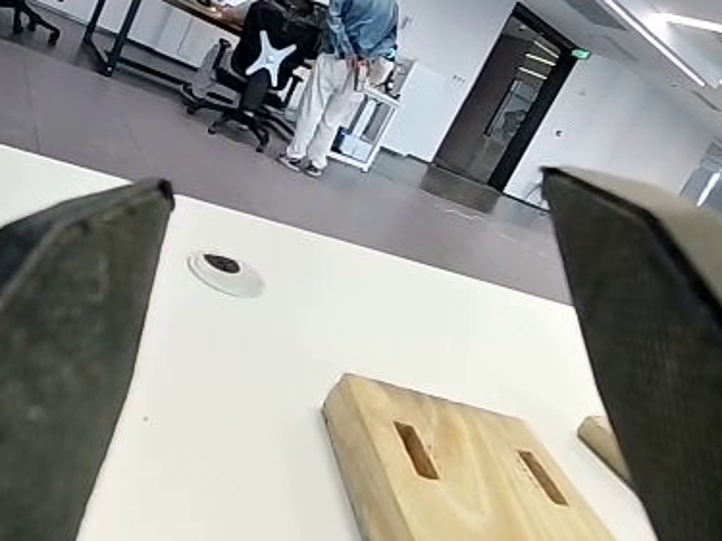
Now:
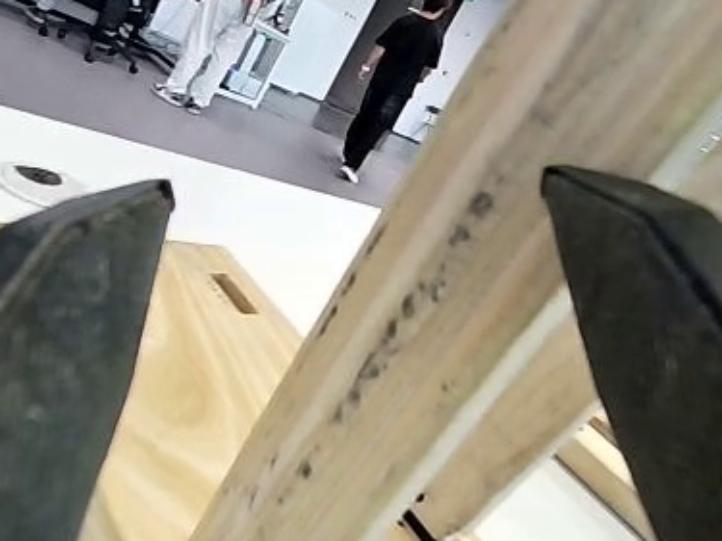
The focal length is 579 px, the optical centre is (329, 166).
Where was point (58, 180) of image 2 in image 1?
[237, 267]
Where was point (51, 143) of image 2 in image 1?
[223, 230]
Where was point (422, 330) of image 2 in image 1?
hidden
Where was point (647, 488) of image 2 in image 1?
on the gripper
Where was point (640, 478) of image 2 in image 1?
on the gripper
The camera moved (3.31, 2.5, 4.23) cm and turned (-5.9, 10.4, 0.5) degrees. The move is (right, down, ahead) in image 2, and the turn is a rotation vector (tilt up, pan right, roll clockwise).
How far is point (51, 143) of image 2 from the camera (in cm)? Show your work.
Match in image 1: (223, 230)
Lens distortion: small
Without the rotation = (223, 230) rotated by (5.9, -10.4, -0.5) degrees = (111, 173)
Disparity in x = 111 - 51 = 60 px
Pixels from centre = 111 - 329 = -218 px
Depth = (focal length * move right - pixels from centre * move ahead) / disparity = (579 * 3.31 - (-218) * 4.23) / 60 = (1916.49 - (-922.14)) / 60 = 2838.63 / 60 = 47.3 cm
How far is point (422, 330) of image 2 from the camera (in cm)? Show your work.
Match in image 1: hidden, so can't triangulate
Depth ~ 12.0 cm
